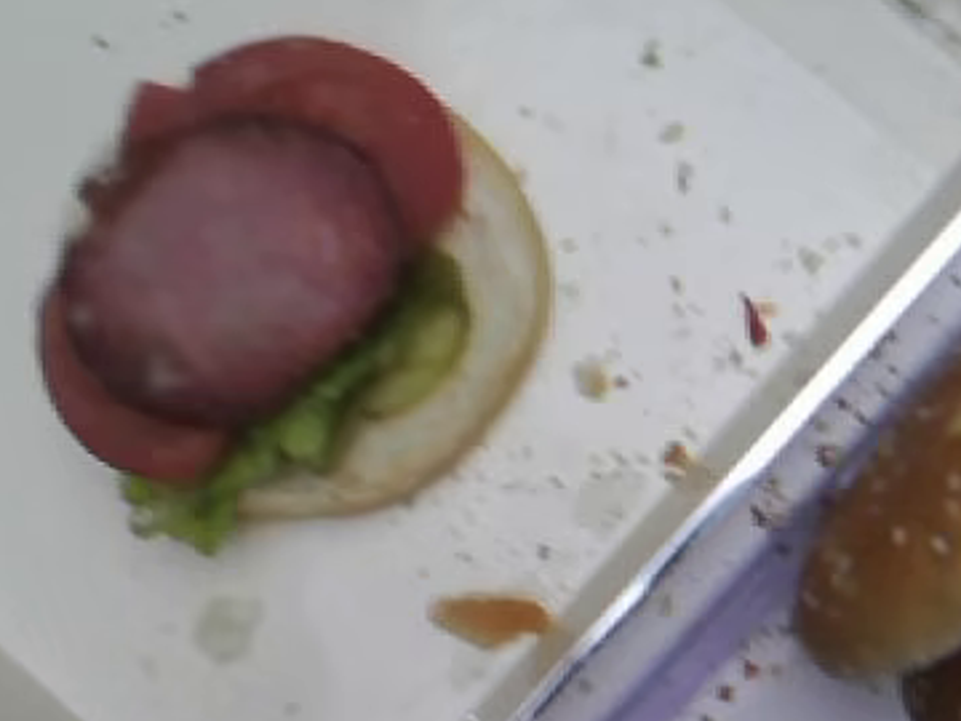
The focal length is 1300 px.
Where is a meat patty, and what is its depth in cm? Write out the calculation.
Location: (238, 252)
Opposite edges: (98, 372), (353, 148)
Apparent span = sqrt((353 - 98)^2 + (372 - 148)^2) = 339 px
Physical span ≈ 5.8 cm
Depth = focal length * physical span / apparent span = 1300 * 5.8 / 339 = 22.2 cm
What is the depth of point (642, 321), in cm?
25.5
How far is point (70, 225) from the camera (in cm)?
26.2
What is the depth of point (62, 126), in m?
0.263
